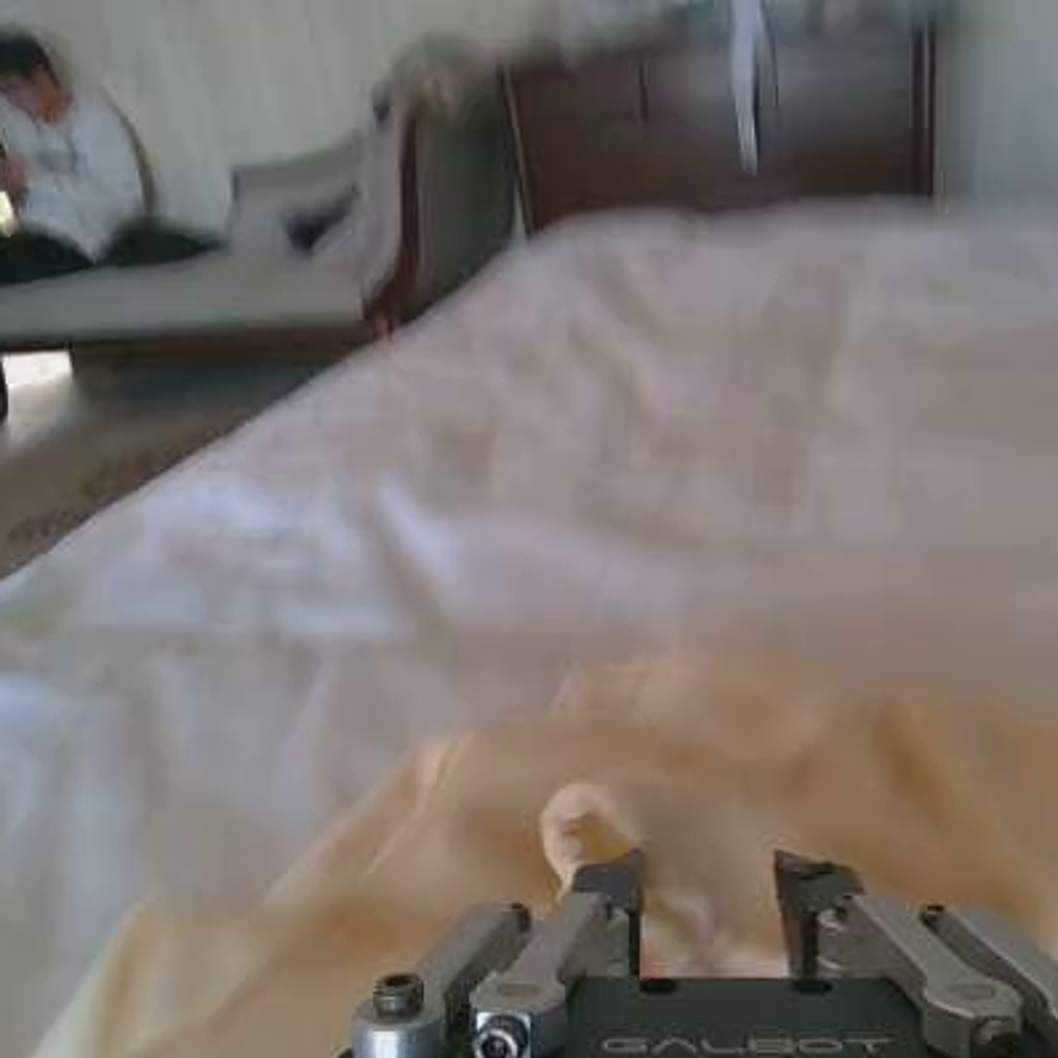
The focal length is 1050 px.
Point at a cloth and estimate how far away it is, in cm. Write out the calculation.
Pixel: (81, 198)
Edges: (61, 121), (95, 258)
Size in the image = sqrt((95 - 61)**2 + (258 - 121)**2) = 141 px
True size ~ 47.2 cm
Depth = focal length * true size / size in the image = 1050 * 47.2 / 141 = 351.5 cm
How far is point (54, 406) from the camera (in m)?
3.617
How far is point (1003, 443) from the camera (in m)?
0.671
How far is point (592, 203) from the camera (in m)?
2.961
